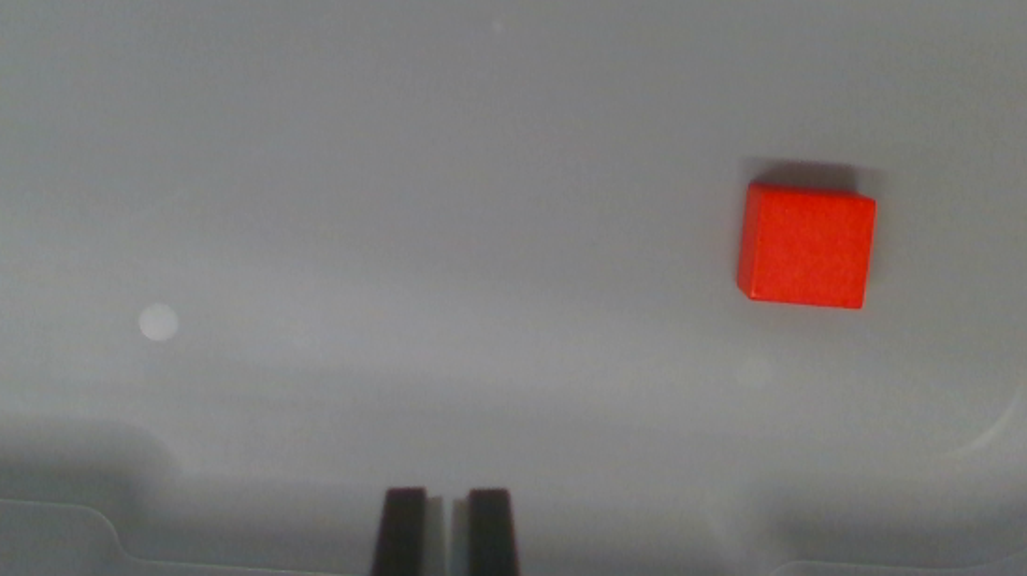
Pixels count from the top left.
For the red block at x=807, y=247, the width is 0.048 metres.
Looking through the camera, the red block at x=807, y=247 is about 0.446 metres away.
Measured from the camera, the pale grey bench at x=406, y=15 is 0.453 metres away.
